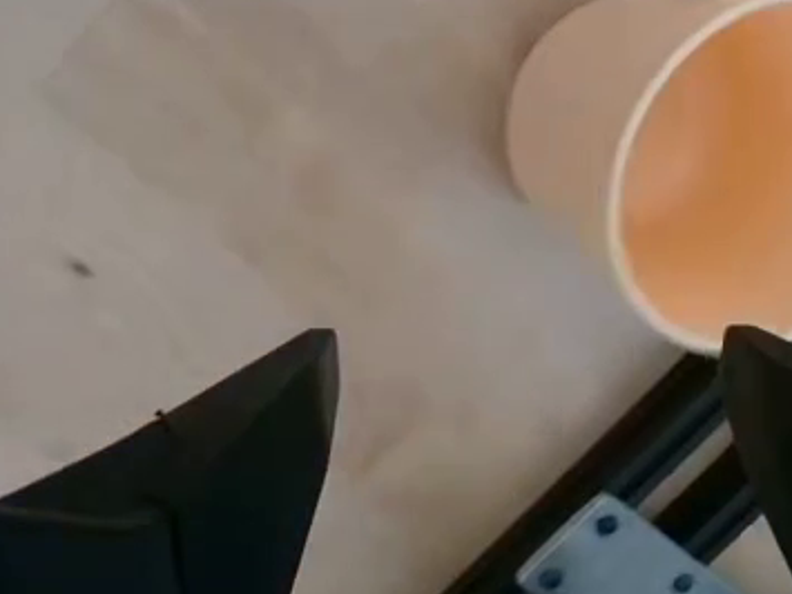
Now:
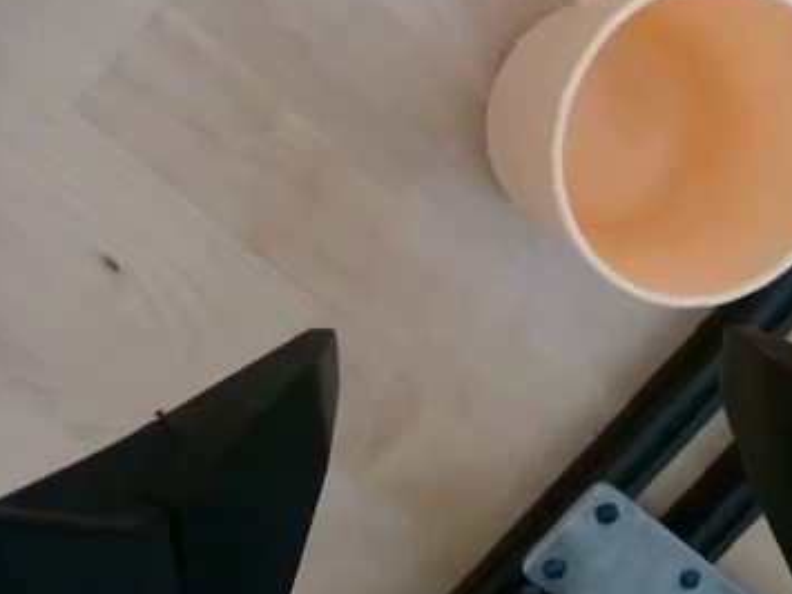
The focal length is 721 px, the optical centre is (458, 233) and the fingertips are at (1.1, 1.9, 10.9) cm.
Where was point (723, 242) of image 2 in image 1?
[769, 271]
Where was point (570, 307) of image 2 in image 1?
[577, 314]
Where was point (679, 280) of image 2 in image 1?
[713, 313]
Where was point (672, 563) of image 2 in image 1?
[667, 569]
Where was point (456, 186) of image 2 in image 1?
[468, 188]
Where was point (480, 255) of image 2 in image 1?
[489, 260]
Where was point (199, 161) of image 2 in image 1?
[180, 156]
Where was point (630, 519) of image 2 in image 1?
[629, 529]
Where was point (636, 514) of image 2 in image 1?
[636, 524]
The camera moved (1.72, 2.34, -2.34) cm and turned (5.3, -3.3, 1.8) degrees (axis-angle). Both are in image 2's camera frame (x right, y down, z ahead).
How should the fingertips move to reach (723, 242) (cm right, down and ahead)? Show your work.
In image 1: (769, 271)
Lens distortion: small
Corrected for the turn = (769, 271) rotated by (-5.3, 3.3, -1.8) degrees = (825, 330)
Shift in x = 825 − 723 = 102 px
Pixels from centre = 825 − 458 = 367 px
Depth = (focal length × move right − pixels from centre × move ahead) ÷ shift = (721 × 1.72 − 367 × (-2.34)) ÷ 102 = (1240.12 − (-858.78)) ÷ 102 = 2098.9 ÷ 102 = 20.6 cm
Right of the camera = (x − centre x) × depth ÷ focal length = (723 − 458) × 20.6 ÷ 721 = 7.6 cm
Down from the camera = (y − centre y) × depth ÷ focal length = (242 − 233) × 20.6 ÷ 721 = 0.3 cm
From the fingertips = (right, down, depth) − fingertips = (7.6, 0.3, 20.6) − (1.1, 1.9, 10.9) = (6.5, -1.6, 9.7) cm
Would closing now pinch that exact spot? no
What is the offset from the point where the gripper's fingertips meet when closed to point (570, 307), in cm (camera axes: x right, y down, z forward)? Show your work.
In image 1: (577, 314)
Lens distortion: small
Corrected for the turn = (577, 314) rotated by (-5.3, 3.3, -1.8) degrees = (626, 379)
Shift in y = 379 − 307 = 72 px
Pixels from centre = 379 − 233 = 146 px
Depth = (focal length × move down − pixels from centre × move ahead) ÷ shift = (721 × 2.34 − 146 × (-2.34)) ÷ 72 = (1687.14 − (-341.64)) ÷ 72 = 2028.78 ÷ 72 = 28.2 cm
Right of the camera = (x − centre x) × depth ÷ focal length = (570 − 458) × 28.2 ÷ 721 = 4.4 cm
Down from the camera = (y − centre y) × depth ÷ focal length = (307 − 233) × 28.2 ÷ 721 = 2.9 cm
From the fingertips = (right, down, depth) − fingertips = (4.4, 2.9, 28.2) − (1.1, 1.9, 10.9) = (3.3, 1.0, 17.3) cm
Would closing now pinch that exact spot? no
